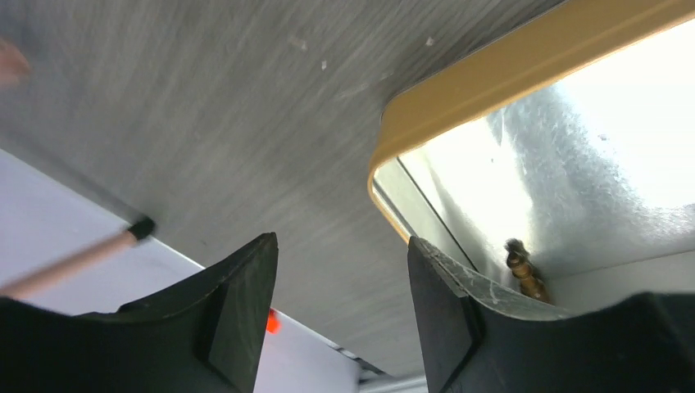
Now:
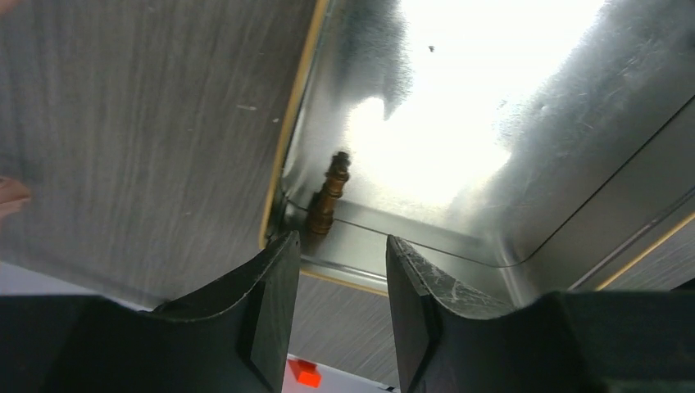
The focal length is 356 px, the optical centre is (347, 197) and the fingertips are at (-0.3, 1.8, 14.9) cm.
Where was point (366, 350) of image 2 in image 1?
[335, 311]
